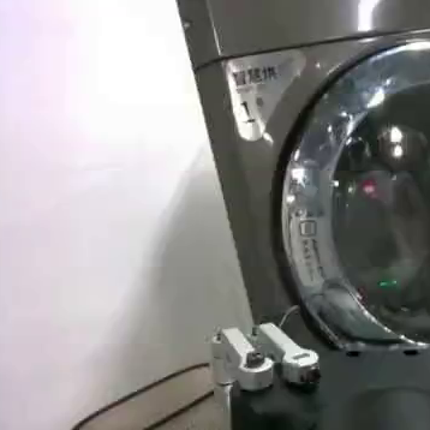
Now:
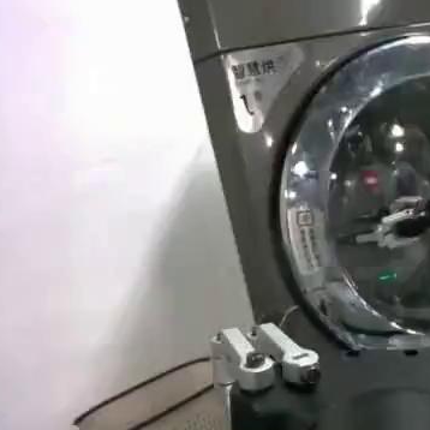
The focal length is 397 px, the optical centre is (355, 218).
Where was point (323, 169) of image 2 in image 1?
[325, 177]
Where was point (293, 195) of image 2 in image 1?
[294, 200]
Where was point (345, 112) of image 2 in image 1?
[345, 118]
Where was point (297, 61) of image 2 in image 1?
[299, 68]
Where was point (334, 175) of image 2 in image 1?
[336, 183]
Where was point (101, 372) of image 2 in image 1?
[100, 378]
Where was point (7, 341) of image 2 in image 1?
[6, 347]
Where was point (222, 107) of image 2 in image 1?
[223, 114]
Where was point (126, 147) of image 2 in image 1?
[126, 151]
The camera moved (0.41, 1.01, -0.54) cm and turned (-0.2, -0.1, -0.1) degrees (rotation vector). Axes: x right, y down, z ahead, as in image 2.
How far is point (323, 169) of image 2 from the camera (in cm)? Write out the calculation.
In image 1: (325, 177)
Lens distortion: small
Without the rotation = (325, 177) rotated by (0.2, 0.1, 0.1) degrees = (326, 176)
Shift in y = 176 - 169 = 7 px, too small to triangulate
Estimated depth ~ 60.8 cm
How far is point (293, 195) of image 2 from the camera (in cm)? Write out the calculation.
In image 1: (294, 200)
Lens distortion: small
Without the rotation = (294, 200) rotated by (0.2, 0.1, 0.1) degrees = (295, 199)
Shift in y = 199 - 195 = 4 px, too small to triangulate
Estimated depth ~ 59.8 cm
